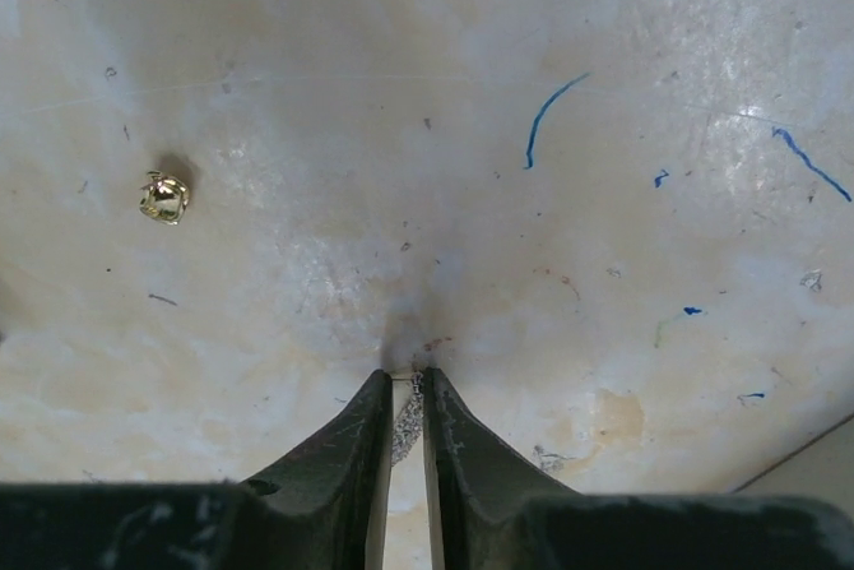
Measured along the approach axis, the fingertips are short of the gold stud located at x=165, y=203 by 1.7cm.
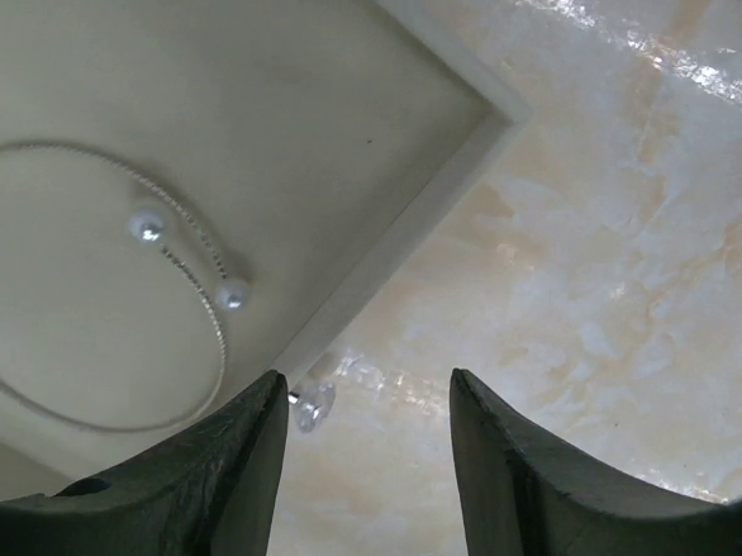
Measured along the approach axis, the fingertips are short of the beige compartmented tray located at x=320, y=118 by 5.9cm.
